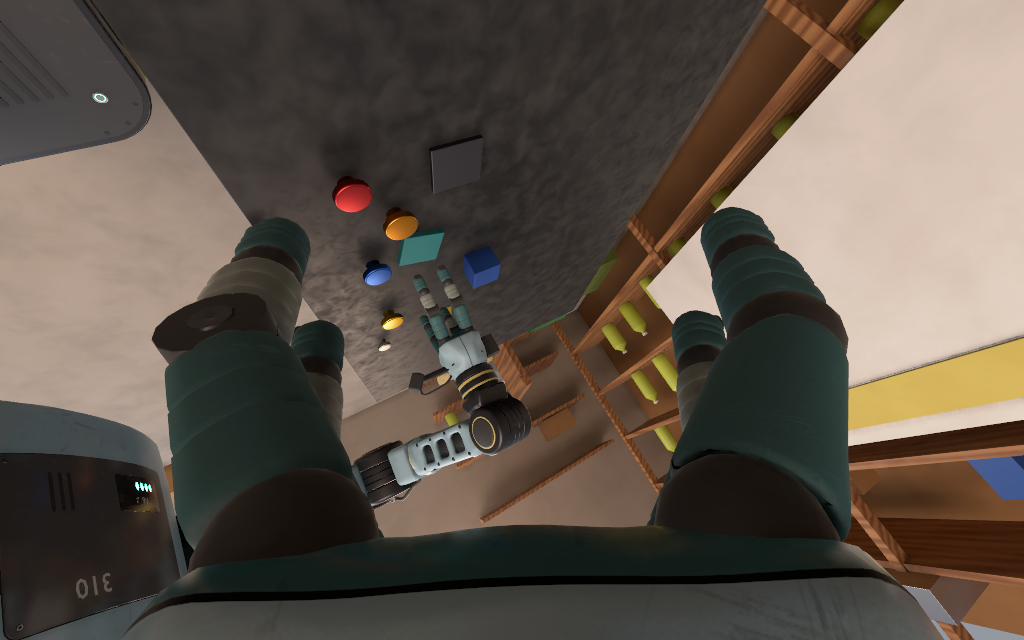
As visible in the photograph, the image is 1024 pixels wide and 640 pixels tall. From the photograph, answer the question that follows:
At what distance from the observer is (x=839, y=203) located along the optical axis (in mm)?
1366

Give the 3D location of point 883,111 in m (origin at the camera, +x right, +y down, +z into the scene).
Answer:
(1.124, -0.631, 1.174)

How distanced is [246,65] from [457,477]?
384.0 centimetres

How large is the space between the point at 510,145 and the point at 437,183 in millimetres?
149

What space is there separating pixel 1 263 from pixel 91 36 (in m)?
0.952

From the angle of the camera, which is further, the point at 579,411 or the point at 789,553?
the point at 579,411

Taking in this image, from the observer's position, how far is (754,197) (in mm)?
1620

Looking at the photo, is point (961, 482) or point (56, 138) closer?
point (56, 138)

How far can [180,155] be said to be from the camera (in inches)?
44.83

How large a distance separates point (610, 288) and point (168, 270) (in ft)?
11.238

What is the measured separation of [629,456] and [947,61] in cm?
374.4

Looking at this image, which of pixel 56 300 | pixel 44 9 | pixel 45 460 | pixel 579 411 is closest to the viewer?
pixel 45 460

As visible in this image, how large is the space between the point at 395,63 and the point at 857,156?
4.981ft

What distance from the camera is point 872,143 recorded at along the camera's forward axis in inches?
48.25

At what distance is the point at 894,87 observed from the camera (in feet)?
3.720

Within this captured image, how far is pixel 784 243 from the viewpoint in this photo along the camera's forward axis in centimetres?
158.6

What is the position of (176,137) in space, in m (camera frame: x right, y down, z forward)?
(-0.946, -0.515, 1.095)

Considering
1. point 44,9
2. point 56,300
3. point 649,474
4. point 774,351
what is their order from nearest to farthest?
point 774,351 → point 44,9 → point 56,300 → point 649,474

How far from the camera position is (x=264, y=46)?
1.295 ft

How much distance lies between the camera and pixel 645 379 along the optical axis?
3.227 metres

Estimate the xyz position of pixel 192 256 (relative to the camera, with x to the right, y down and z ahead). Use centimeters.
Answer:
(-118.9, -23.6, 144.5)

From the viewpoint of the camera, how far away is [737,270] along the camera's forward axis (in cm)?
8.7

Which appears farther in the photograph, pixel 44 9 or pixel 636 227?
pixel 636 227
